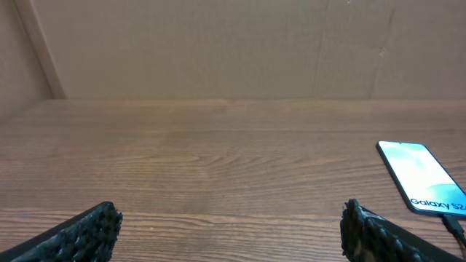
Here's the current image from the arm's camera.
* **the phone side-to-side offset from the fingertips:** 266 millimetres to the right.
* **the phone forward separation from the gripper tips along the gripper's pointing direction:** 173 millimetres.
